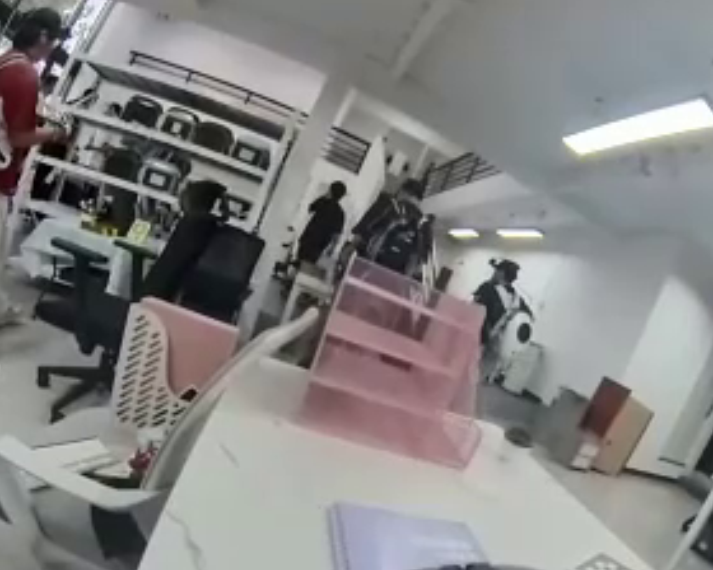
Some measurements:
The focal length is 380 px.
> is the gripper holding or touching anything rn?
No, nothing visible in its grasp
> Which of these is closer to the viewer: the surface at x=676, y=80 or the surface at x=434, y=82?
surface at x=676, y=80
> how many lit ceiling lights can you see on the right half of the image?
Three
> what is distance of the notebook at x=401, y=540 to the camera
In metres, please. Just the number.
0.36
> Give me the direct distance from the surface at x=434, y=82 to the surface at x=166, y=291. In metres, please. Just the number.
3.01
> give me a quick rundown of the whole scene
It's a tilted, slightly blurry view of a bright white indoor workspace, with a white table in front holding a notebook and a translucent pink tiered organizer. Office chairs are to the left, near shelves stacked with dark items. A person in red stands at the far left, and there are dark-clad figures and some boards further back.
